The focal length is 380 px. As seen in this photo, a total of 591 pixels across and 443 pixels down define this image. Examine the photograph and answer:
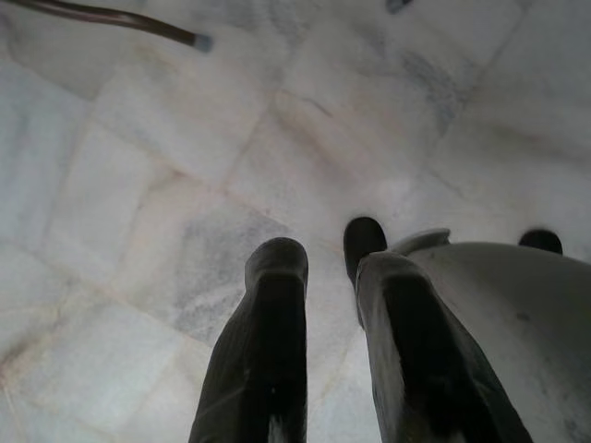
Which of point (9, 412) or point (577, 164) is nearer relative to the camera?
point (577, 164)

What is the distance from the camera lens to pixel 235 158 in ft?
2.11

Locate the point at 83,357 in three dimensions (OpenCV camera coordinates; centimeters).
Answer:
(-39.5, 25.1, 67.2)

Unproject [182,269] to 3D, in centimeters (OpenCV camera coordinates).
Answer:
(-20.6, 8.7, 65.5)

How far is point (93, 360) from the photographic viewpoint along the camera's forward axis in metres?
0.67

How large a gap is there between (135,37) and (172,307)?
48.3cm

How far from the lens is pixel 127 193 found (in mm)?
657

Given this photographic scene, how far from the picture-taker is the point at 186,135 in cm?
64.7

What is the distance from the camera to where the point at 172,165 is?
0.65m

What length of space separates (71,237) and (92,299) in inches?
4.68

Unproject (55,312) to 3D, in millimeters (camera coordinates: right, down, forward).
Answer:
(-446, 169, 673)

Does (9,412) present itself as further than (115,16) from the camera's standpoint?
Yes

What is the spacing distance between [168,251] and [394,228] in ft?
1.30

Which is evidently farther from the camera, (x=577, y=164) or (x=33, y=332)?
(x=33, y=332)

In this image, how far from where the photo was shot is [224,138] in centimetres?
64.4

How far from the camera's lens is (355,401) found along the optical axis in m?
0.64

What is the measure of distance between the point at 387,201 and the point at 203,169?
323 mm

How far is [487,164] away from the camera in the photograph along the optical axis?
24.26 inches

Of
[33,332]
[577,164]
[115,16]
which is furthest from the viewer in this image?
[33,332]

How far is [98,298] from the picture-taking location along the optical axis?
667mm

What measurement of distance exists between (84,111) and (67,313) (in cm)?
36.9

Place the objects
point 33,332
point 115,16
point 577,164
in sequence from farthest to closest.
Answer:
point 33,332 > point 577,164 > point 115,16

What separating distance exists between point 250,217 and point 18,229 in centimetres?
43.2
